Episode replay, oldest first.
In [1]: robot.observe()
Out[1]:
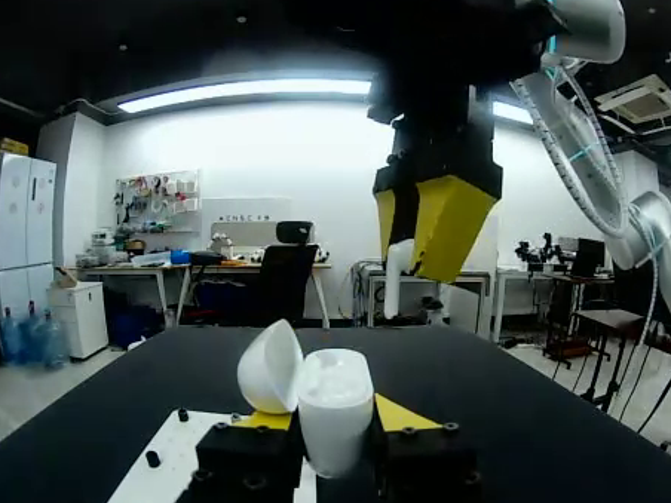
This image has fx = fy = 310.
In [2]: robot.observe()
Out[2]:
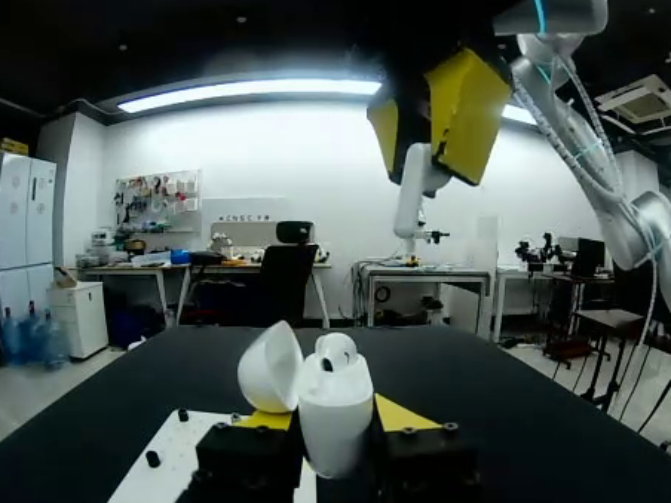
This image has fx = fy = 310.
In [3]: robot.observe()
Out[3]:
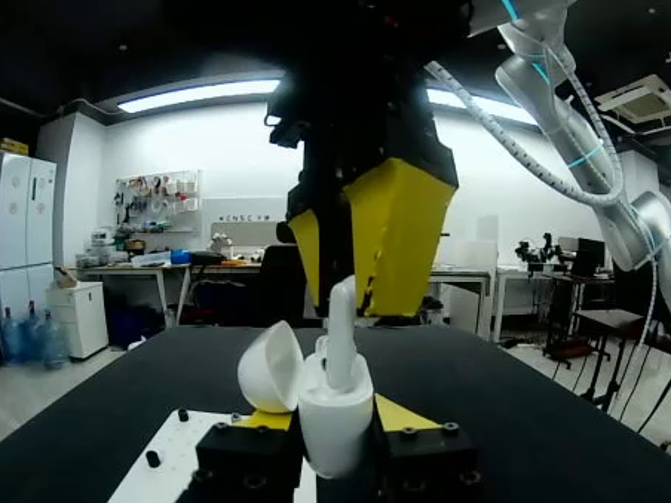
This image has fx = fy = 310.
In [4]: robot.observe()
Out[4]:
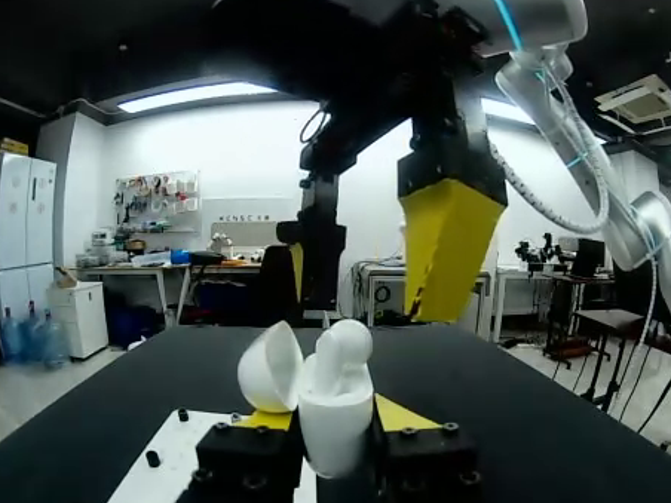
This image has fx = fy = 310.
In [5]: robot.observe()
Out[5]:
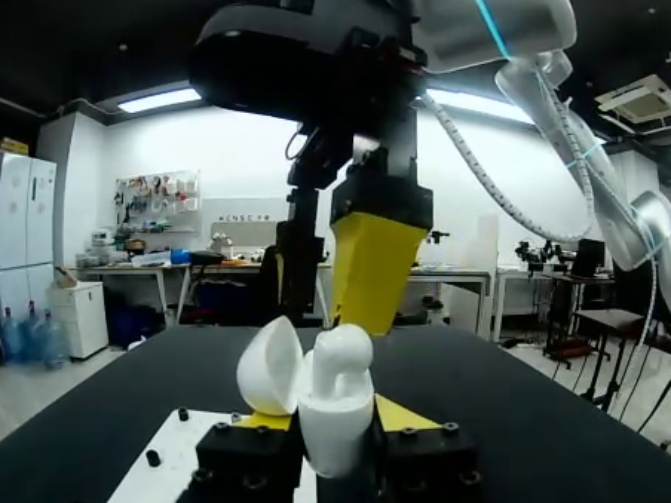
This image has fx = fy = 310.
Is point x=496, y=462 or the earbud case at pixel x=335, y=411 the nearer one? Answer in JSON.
{"estimate": "earbud case at pixel x=335, y=411"}
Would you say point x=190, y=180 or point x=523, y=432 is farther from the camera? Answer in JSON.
{"estimate": "point x=190, y=180"}
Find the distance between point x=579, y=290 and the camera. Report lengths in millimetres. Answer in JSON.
{"estimate_mm": 2844}
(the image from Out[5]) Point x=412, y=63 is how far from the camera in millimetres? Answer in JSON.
{"estimate_mm": 95}
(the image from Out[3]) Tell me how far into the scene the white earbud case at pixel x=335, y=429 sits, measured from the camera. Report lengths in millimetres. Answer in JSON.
{"estimate_mm": 80}
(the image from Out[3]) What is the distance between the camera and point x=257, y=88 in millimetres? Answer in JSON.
{"estimate_mm": 2622}
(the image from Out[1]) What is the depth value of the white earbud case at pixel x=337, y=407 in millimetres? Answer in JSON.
{"estimate_mm": 87}
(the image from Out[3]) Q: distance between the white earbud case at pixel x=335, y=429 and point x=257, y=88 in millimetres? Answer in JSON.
{"estimate_mm": 3097}
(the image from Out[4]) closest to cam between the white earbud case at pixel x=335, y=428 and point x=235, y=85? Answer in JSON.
{"estimate": "white earbud case at pixel x=335, y=428"}
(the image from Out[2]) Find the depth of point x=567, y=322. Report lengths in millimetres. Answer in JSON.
{"estimate_mm": 2584}
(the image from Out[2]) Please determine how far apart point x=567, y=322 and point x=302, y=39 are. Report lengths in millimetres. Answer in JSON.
{"estimate_mm": 3968}
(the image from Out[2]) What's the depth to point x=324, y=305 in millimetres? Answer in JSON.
{"estimate_mm": 2773}
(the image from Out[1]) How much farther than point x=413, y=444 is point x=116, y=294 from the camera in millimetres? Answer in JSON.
{"estimate_mm": 2650}
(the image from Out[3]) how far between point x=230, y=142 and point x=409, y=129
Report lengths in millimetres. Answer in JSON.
{"estimate_mm": 3401}
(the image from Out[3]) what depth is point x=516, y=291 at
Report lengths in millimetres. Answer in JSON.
{"estimate_mm": 3121}
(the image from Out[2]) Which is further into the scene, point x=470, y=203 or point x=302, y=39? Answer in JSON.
{"estimate": "point x=470, y=203"}
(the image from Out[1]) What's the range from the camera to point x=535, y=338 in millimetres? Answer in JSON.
{"estimate_mm": 2731}
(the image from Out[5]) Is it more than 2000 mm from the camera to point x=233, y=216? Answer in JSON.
{"estimate": true}
